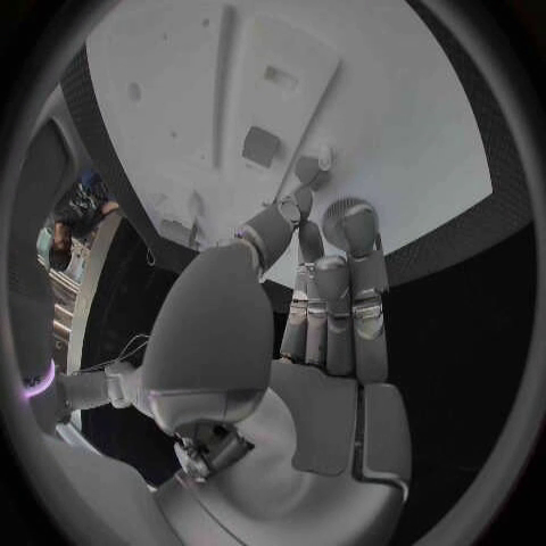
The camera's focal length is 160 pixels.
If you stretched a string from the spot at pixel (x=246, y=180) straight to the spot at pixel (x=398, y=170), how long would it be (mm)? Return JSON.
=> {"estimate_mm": 133}
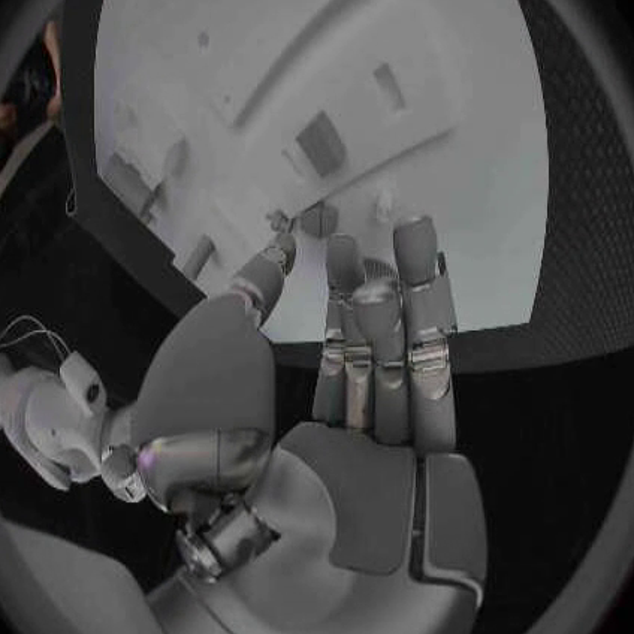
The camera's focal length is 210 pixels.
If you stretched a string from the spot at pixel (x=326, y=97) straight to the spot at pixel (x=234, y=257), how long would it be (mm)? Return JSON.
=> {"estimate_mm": 148}
